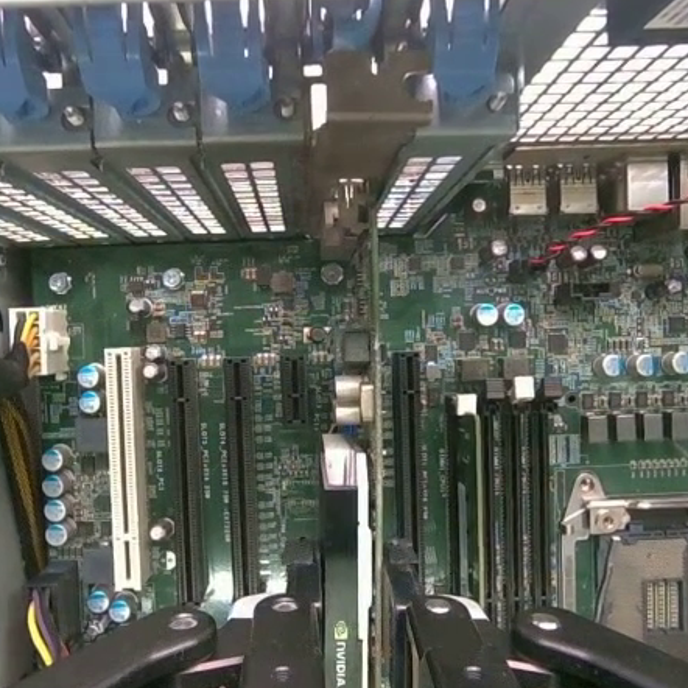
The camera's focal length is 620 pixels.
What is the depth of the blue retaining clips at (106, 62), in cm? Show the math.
Real span ≈ 1.2 cm
Endpoints: (80, 69), (148, 52)
Span in the image = √((148 - 80)² + (69 - 52)²) = 70 px
Distance from the camera = focal length × real span / span in the image = 620 × 1.2 / 70 = 10.6 cm
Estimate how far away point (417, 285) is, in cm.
22.6
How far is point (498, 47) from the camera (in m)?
0.115
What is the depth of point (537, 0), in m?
0.105
